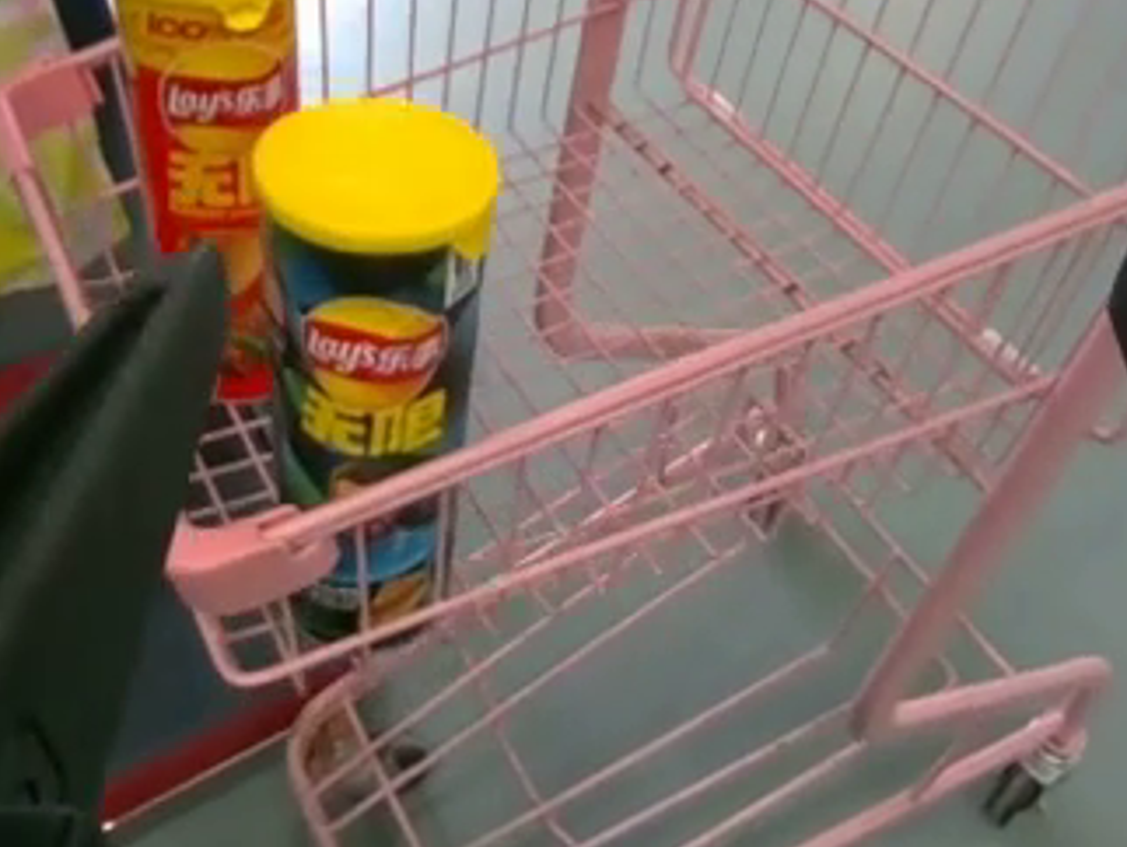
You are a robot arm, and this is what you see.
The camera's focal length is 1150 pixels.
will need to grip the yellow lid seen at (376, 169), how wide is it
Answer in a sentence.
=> The width of the yellow lid seen at (376, 169) is 6.5 centimetres.
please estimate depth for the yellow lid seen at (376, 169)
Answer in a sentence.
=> The distance between the lens and the yellow lid seen at (376, 169) is 30.8 centimetres.
